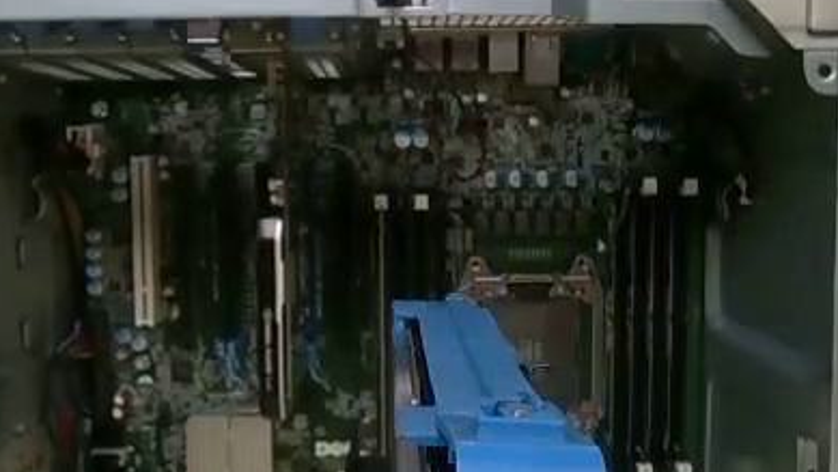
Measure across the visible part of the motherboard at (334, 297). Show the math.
True size ≈ 32.0 cm
Opposite edges: (90, 316), (700, 269)
Apparent size = sqrt((700 - 90)^2 + (316 - 269)^2) = 612 px
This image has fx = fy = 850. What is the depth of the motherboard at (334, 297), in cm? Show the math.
Distance = focal length * true size / apparent size = 850 * 32.0 / 612 = 44.4 cm
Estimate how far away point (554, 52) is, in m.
0.405
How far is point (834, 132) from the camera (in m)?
0.296
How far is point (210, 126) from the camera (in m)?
0.435
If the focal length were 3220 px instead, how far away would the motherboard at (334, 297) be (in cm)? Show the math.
Distance = focal length * true size / apparent size = 3220 * 32.0 / 612 = 168.4 cm
